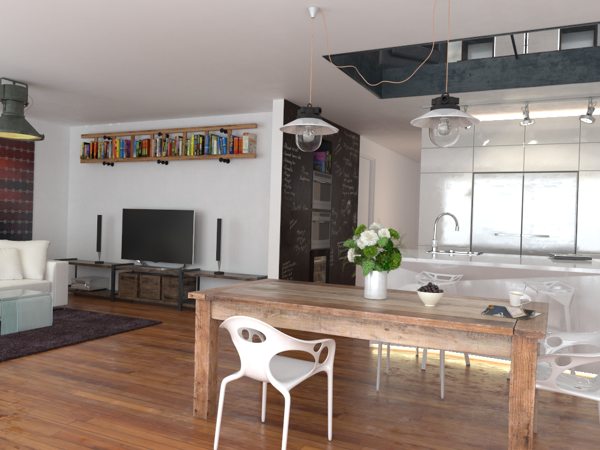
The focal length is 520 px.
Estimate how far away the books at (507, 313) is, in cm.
264.1
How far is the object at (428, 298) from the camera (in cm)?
282.8
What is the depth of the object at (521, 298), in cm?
289.7
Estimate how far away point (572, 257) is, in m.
4.70
